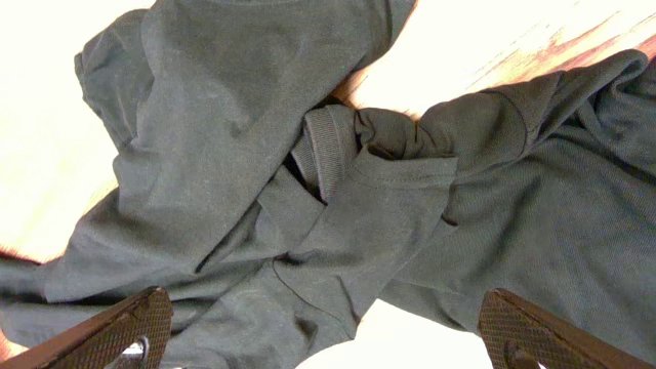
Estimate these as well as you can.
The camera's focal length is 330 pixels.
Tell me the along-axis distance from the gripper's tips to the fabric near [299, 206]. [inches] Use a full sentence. The gripper's remaining advance to be level with the fabric near [299, 206] is 4.3 inches.
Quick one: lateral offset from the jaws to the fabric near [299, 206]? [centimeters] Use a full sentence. The lateral offset of the fabric near [299, 206] from the gripper fingertips is 1.6 centimeters left.
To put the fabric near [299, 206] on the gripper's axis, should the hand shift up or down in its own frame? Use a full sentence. In the tool frame, the vertical direction toward the fabric near [299, 206] is down.
